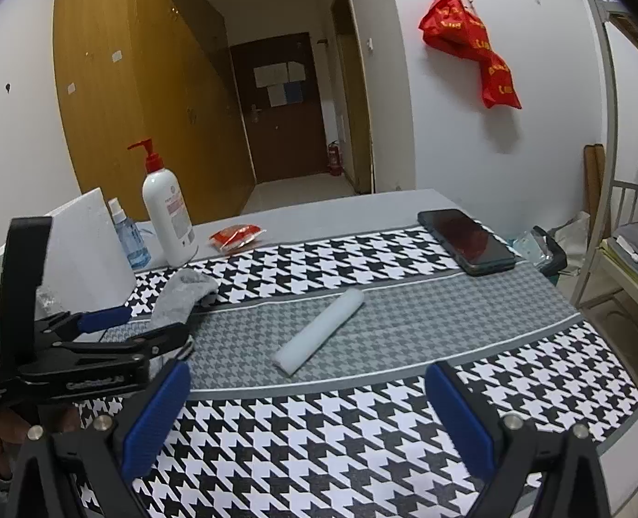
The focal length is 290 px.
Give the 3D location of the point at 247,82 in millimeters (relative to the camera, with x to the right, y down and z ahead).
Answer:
(-901, -2332, 3112)

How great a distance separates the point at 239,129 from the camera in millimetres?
3175

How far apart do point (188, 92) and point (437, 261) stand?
6.980ft

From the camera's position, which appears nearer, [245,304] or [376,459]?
[376,459]

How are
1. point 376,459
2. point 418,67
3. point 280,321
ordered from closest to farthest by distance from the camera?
point 376,459 → point 280,321 → point 418,67

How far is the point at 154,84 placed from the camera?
3.867 ft

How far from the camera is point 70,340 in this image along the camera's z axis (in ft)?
0.499

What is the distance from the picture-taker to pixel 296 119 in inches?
134.85

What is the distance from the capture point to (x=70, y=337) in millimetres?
153

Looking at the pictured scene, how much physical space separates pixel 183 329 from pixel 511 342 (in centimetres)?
26.9

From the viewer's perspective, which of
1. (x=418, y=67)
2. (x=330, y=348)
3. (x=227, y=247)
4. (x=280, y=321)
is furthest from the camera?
(x=418, y=67)

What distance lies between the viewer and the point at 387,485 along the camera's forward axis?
12.2 cm

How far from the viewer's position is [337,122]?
3319 millimetres

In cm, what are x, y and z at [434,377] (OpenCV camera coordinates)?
(4.6, 4.6, 9.8)

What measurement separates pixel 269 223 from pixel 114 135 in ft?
4.347

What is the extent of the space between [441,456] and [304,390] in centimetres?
10.9

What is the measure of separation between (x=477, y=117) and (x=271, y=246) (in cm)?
129.7

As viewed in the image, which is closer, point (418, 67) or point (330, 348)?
point (330, 348)

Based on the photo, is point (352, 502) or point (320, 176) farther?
point (320, 176)

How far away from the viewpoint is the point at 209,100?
2.118m

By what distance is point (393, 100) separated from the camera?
1293mm

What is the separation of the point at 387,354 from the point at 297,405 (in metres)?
0.081

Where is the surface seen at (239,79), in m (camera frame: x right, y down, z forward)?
(-1.002, -2.374, 3.077)
